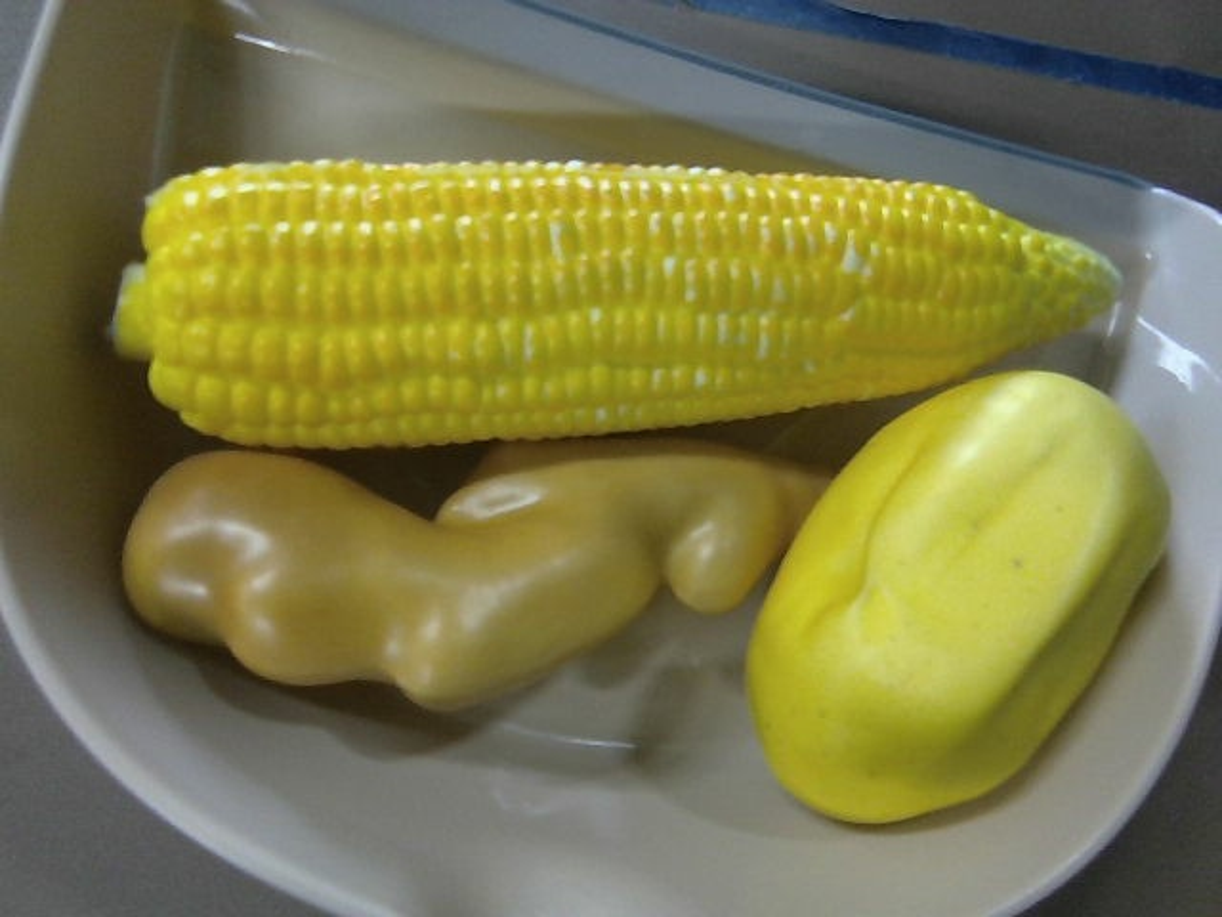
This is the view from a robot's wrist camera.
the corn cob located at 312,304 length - 19.6 centimeters.
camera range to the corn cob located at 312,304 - 14.4 centimeters.
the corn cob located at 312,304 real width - 4.7 centimeters.
